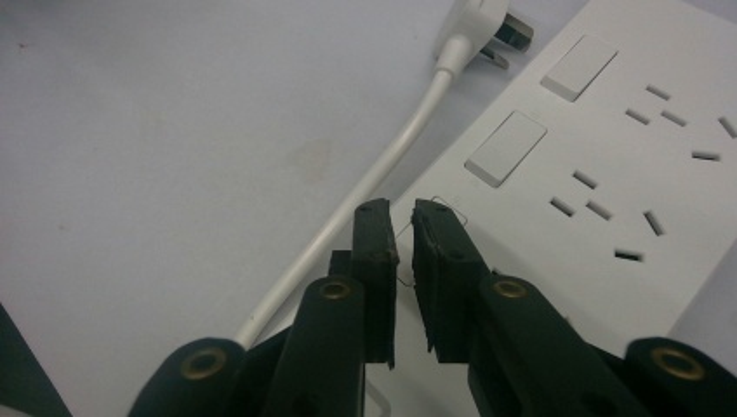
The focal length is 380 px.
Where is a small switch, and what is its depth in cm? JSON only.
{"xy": [497, 157], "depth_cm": 13.0}
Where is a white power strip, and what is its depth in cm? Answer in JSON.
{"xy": [586, 178], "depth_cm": 12.4}
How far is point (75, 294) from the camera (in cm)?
16.1
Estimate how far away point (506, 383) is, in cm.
6.0
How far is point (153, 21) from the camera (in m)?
0.22
